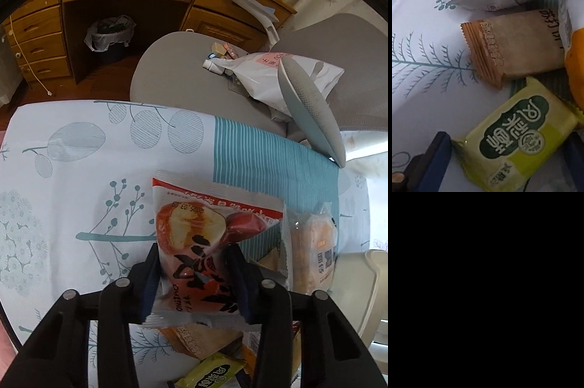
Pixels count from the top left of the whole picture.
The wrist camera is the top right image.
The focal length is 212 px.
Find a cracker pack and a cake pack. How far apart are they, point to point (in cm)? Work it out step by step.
Cracker pack: pixel (510, 49), depth ≈ 14.3 cm
Cake pack: pixel (520, 140), depth ≈ 10.9 cm
Offset in the image plane ≈ 5.2 cm
Depth offset = 14.3 - 10.9 = 3.4 cm
Straight-line distance = √(offset in the image plane² + depth offset²) = √(5.2² + 3.4²) = 6.2 cm
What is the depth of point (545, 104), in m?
0.117
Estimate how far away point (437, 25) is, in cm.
17.4
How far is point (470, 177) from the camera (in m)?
0.113
